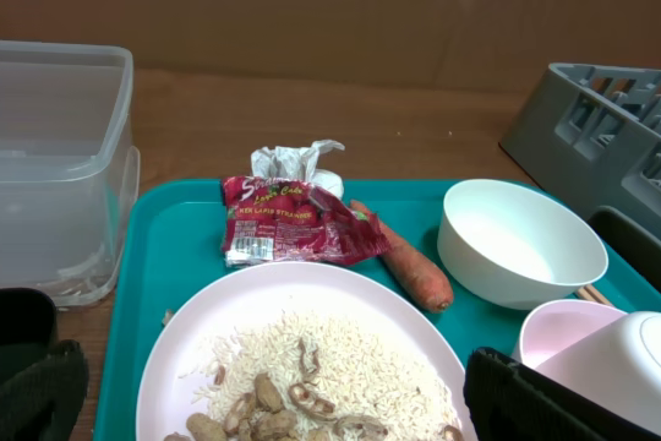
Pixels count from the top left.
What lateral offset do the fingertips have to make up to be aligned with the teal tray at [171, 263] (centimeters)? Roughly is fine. For the teal tray: 8cm to the left.
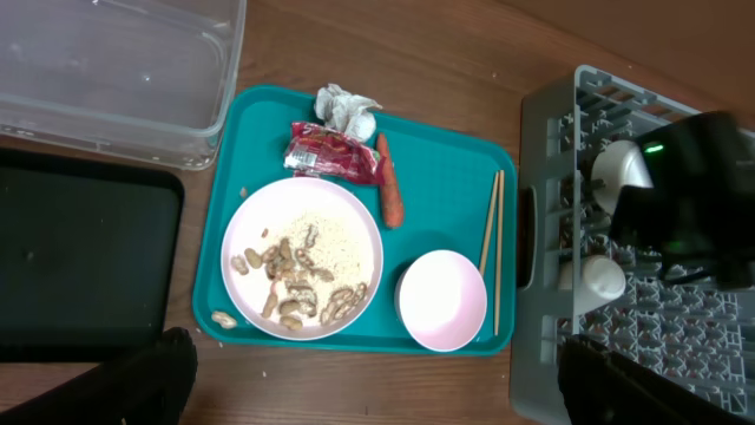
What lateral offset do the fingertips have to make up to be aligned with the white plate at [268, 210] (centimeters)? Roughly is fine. For the white plate at [268, 210]: 13cm to the left.
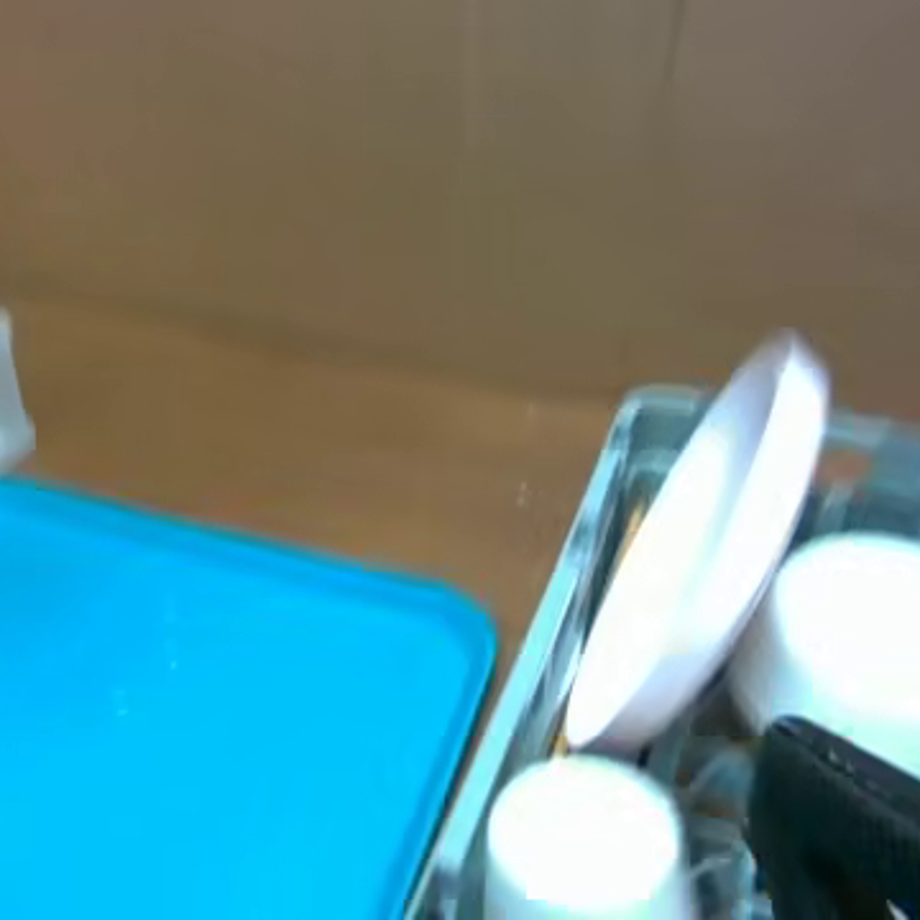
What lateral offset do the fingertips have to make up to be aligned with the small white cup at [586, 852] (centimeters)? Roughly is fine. For the small white cup at [586, 852]: 7cm to the right.
